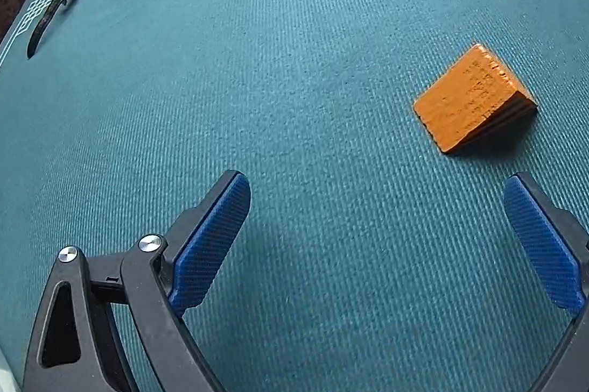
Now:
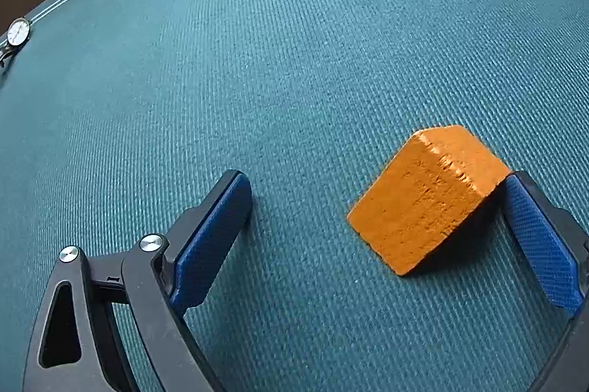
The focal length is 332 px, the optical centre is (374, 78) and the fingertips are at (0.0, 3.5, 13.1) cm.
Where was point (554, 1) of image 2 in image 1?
[570, 3]
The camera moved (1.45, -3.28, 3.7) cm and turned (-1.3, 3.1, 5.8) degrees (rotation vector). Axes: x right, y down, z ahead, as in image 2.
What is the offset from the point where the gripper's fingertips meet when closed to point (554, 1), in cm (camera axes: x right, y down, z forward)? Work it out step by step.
In image 1: (570, 3)
Lens distortion: too large to triangulate
Depth by eye ≈ 19.0 cm
Right of the camera ≈ 11.8 cm
Down from the camera ≈ -5.0 cm
From the fingertips = (right, down, depth) - fingertips = (11.8, -5.0, 19.0) - (0.0, 3.5, 13.1) = (11.8, -8.5, 5.9) cm
If I closed now, would that point be between the fingertips? no
